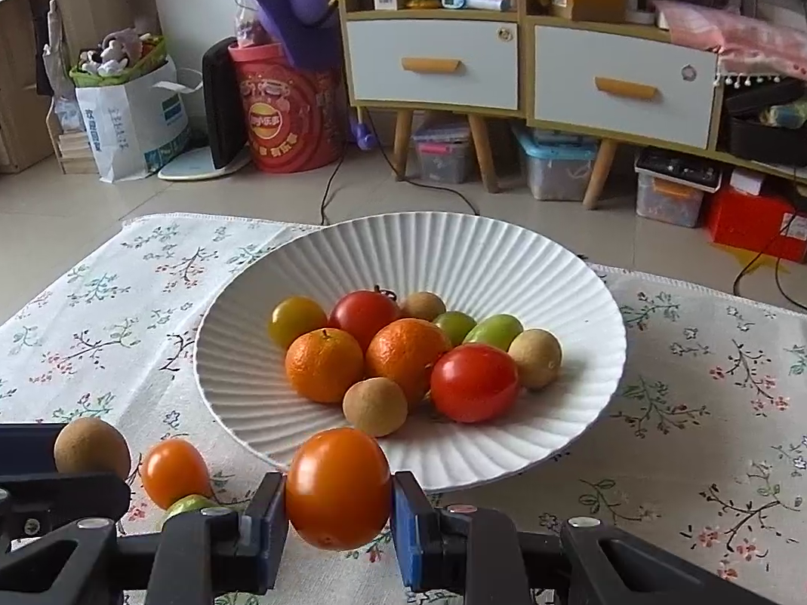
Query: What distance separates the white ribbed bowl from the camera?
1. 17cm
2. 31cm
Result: 2
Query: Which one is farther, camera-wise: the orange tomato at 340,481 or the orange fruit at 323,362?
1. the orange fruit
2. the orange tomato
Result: 1
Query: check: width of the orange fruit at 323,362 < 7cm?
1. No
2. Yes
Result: 2
